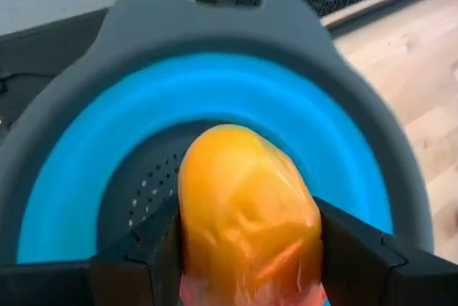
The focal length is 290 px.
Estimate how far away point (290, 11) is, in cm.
13.1
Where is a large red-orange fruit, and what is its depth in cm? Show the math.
Position in the image: (245, 198)
Endpoints: (180, 219), (320, 218)
Apparent size = √((320 − 180)² + (219 − 218)²) = 140 px
Real size ≈ 4.2 cm
Distance = focal length × real size / apparent size = 290 × 4.2 / 140 = 8.7 cm
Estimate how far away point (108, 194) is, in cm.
15.1
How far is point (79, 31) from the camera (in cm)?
61.7
